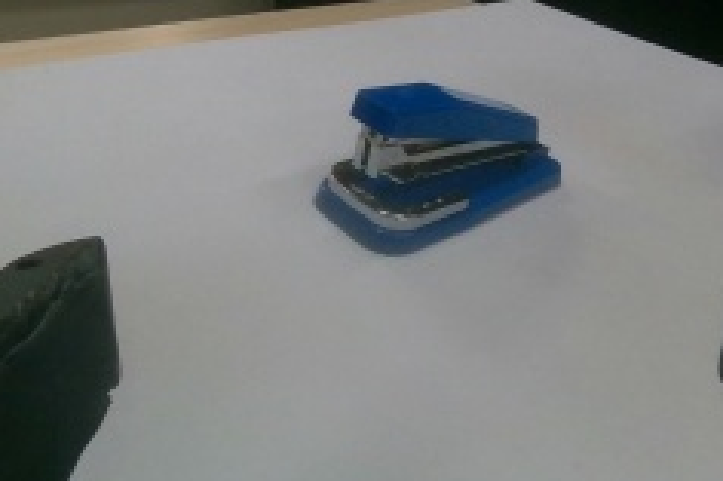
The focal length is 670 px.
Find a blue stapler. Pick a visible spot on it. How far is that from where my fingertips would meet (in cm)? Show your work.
Where the fingertips would meet: pixel (409, 265), depth ~ 11.4 cm
Blue stapler: pixel (448, 163), depth ~ 30.6 cm
Ahead = object depth - fingertip depth = 30.6 - 11.4 = 19.2 cm
Right of the fingertips ~ 3.5 cm
Down from the fingertips ~ -3.4 cm
Straight-line distance = sqrt(ahead**2 + right**2 + down**2) = sqrt(19.2**2 + 3.5**2 + (-3.4)**2) = 19.8 cm
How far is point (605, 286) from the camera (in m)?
0.285
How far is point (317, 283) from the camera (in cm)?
26.0
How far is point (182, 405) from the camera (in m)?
0.201
